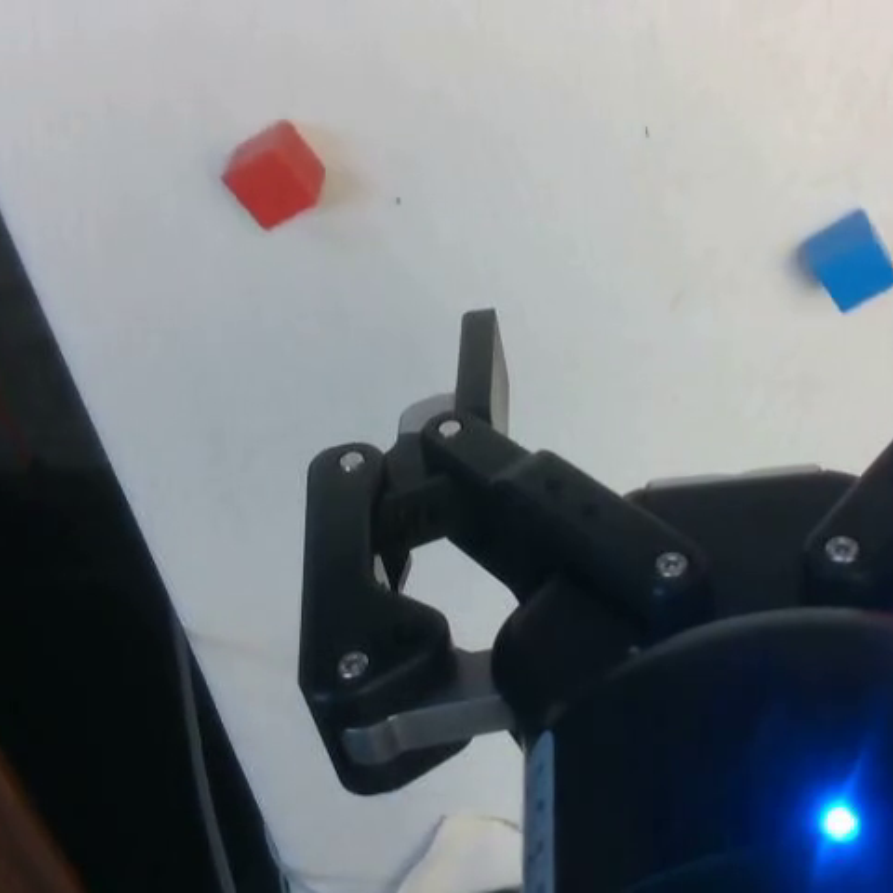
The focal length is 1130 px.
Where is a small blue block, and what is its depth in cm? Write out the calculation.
Location: (845, 255)
Edges: (829, 227), (868, 297)
Apparent size = √((868 - 829)² + (297 - 227)²) = 80 px
Actual size ≈ 3.7 cm
Distance = focal length · actual size / apparent size = 1130 · 3.7 / 80 = 52.3 cm
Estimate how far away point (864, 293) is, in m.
0.50
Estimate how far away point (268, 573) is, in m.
0.67
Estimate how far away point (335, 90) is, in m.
0.48
